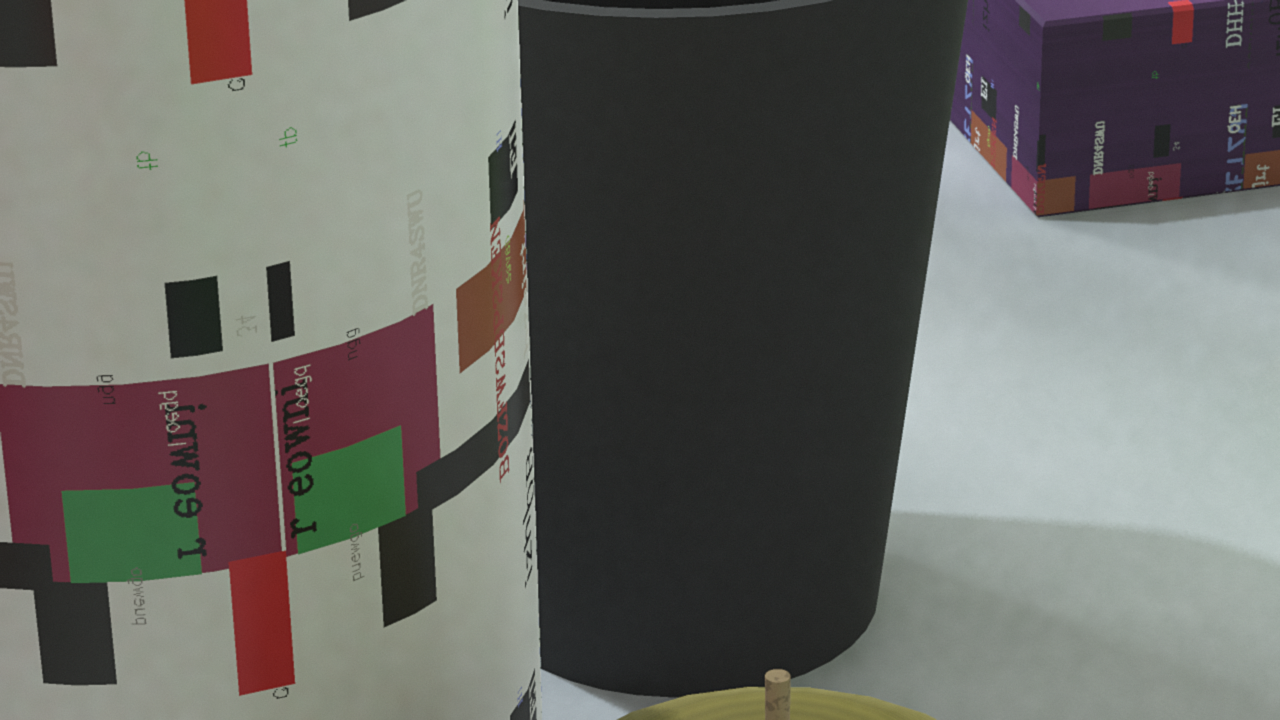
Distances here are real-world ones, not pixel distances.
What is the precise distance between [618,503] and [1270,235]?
0.20 metres

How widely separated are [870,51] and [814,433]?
0.190 feet

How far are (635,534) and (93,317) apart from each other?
0.495 feet

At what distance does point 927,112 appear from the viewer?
18.80 inches

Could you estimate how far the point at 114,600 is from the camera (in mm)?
370

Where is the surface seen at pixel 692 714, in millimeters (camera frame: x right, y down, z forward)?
(5, 37, 371)

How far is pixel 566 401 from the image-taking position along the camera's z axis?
48.4 centimetres

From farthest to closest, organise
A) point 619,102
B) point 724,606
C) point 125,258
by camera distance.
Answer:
point 724,606, point 619,102, point 125,258

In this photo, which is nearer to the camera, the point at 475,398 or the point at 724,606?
the point at 475,398

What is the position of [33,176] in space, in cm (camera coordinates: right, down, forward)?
(-5.9, -1.8, 34.8)

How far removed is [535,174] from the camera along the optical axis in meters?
0.47

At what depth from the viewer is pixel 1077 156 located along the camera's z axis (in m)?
0.65

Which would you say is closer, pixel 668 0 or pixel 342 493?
pixel 342 493

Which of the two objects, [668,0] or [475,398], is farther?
[668,0]

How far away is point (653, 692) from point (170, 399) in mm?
162

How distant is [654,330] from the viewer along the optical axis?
47.4 centimetres

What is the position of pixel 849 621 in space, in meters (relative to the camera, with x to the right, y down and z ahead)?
(0.030, 0.038, 0.516)

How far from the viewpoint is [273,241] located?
35.7 cm

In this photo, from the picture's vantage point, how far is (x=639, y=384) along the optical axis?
0.48m

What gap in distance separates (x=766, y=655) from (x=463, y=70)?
0.16m

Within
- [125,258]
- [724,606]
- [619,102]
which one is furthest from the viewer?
[724,606]

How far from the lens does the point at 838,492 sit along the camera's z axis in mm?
499

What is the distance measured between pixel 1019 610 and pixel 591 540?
72mm
